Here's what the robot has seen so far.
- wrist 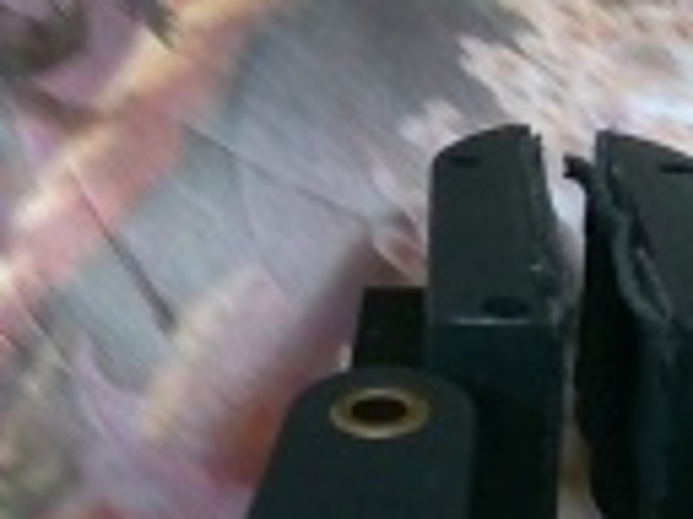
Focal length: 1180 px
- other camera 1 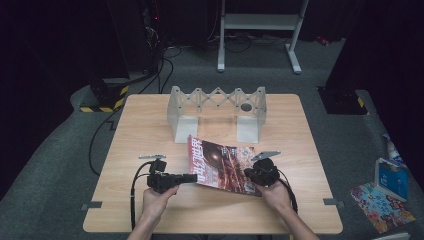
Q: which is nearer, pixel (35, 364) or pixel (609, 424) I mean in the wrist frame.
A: Pixel (609, 424).
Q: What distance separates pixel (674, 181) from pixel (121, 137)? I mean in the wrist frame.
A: 6.2 cm.
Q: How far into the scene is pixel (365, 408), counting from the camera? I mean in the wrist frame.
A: 7.2 cm.
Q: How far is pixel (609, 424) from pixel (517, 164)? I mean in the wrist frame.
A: 2.3 cm.
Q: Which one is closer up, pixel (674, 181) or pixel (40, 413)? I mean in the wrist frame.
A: Pixel (674, 181).
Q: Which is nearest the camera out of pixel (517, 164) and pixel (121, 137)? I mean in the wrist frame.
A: Pixel (517, 164).
